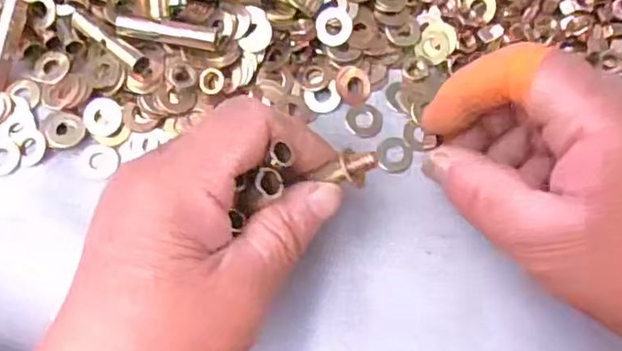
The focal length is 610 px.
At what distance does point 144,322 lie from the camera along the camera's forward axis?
0.180 metres

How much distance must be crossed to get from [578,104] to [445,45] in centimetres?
10.4

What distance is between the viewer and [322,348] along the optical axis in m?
0.245

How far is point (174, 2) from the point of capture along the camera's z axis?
0.894ft

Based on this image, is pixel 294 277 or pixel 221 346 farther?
pixel 294 277

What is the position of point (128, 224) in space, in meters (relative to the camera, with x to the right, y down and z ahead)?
(-0.056, 0.015, 0.189)

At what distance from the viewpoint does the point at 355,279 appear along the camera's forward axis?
0.255 metres

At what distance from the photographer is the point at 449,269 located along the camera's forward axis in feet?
0.848

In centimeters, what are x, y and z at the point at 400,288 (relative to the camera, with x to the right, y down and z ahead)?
(3.7, 4.8, 25.6)

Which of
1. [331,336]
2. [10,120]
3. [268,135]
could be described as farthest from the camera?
[10,120]

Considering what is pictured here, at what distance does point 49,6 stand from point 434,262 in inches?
8.26

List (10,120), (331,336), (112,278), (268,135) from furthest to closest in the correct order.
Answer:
(10,120) > (331,336) > (268,135) > (112,278)

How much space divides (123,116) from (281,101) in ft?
0.233

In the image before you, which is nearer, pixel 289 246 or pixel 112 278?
pixel 112 278

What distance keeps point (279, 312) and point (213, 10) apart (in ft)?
0.460

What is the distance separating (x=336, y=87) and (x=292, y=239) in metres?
0.095

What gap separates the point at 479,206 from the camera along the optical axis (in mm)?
215

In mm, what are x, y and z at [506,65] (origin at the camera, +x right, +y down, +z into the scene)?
(67, -38, 210)

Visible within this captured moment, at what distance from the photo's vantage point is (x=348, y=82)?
0.283 meters

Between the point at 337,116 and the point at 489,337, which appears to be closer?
the point at 489,337

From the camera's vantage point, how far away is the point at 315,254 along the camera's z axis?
0.843 ft

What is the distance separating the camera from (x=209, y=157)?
0.640 feet

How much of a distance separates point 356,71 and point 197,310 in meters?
0.143
